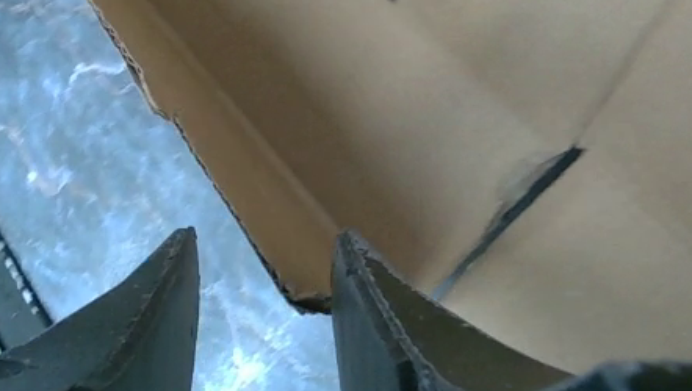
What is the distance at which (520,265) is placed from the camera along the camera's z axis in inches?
7.05

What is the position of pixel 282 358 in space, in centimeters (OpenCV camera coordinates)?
(-2.2, 5.5, 23.1)

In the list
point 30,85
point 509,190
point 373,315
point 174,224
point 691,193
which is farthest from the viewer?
point 30,85

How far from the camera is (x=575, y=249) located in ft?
0.56

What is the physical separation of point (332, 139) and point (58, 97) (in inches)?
5.91

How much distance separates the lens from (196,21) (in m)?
0.23

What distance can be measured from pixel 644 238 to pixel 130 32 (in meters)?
0.16

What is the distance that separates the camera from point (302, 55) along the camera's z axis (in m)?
0.21

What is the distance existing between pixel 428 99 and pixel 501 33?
26mm

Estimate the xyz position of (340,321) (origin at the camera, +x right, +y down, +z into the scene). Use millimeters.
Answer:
(-1, 23, 128)

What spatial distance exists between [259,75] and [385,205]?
0.200ft

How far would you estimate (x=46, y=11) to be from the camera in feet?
0.94

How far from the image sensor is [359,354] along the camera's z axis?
10.3 cm

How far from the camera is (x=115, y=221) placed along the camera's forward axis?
10.77 inches

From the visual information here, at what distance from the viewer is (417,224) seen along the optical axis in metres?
0.19

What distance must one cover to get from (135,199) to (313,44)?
10.7 cm

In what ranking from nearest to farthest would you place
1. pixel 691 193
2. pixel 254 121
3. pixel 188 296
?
pixel 188 296 < pixel 691 193 < pixel 254 121

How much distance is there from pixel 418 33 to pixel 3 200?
240mm

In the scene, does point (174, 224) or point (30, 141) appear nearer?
point (174, 224)

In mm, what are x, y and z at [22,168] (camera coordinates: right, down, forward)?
(-155, -13, 310)

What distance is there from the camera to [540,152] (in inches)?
6.77

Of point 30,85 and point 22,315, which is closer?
point 30,85

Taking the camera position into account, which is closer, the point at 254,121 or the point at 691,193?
the point at 691,193
